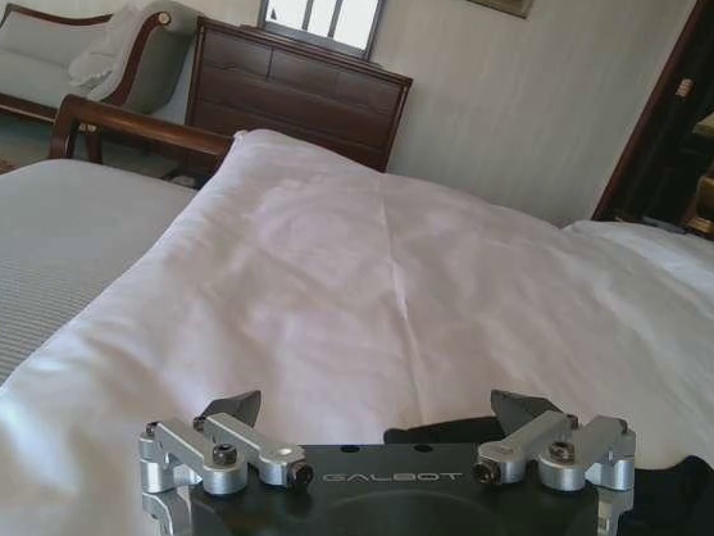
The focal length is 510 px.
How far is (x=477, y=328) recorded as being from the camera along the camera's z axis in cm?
59.7

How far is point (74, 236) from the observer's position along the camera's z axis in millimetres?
914

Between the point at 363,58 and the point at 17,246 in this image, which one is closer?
the point at 17,246

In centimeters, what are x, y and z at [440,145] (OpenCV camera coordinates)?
(54.9, -80.4, 336.9)

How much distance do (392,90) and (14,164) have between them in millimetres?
1927

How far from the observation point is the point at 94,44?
9.527 ft

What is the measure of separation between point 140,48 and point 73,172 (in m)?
1.500

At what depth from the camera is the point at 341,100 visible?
278.7cm

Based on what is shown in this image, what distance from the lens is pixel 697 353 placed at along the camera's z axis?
0.723 meters

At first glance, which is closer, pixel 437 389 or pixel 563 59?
pixel 437 389

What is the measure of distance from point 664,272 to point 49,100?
270.7 cm

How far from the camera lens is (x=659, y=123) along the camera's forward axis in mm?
3223

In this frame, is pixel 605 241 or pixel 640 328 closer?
pixel 640 328

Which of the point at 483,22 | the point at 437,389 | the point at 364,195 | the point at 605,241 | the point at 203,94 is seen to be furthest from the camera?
the point at 483,22

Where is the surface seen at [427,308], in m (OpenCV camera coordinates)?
(0.083, 0.048, 0.593)

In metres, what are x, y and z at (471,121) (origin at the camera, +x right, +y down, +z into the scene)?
(0.739, -0.949, 3.316)

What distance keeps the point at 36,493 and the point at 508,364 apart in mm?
431

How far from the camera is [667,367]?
65.0cm

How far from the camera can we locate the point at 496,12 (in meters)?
3.088

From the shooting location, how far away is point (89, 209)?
3.403 ft

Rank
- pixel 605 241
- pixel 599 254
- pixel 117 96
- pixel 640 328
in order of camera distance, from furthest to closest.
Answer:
1. pixel 117 96
2. pixel 605 241
3. pixel 599 254
4. pixel 640 328

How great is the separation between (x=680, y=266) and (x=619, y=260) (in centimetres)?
16.2

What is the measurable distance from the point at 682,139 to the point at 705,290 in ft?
8.438
